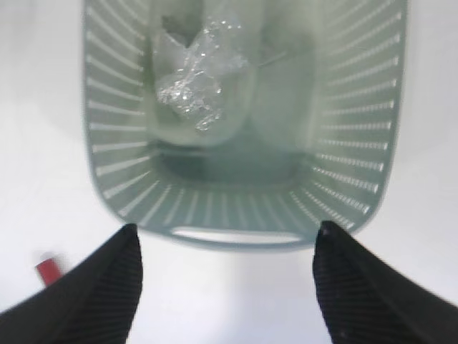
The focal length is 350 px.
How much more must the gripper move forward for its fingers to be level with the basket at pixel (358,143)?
10.1 centimeters
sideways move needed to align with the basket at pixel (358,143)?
8.3 centimeters to the right
